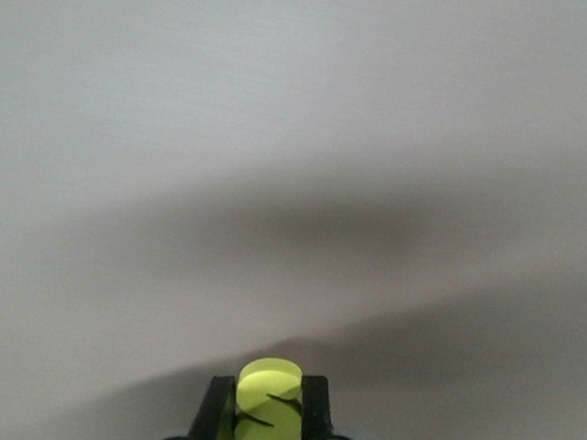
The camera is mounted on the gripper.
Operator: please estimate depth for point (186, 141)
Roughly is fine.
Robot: Roughly 7 inches.
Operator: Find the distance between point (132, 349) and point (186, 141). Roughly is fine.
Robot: It comes to 3 inches.
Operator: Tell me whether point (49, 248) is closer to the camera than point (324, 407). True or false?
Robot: false
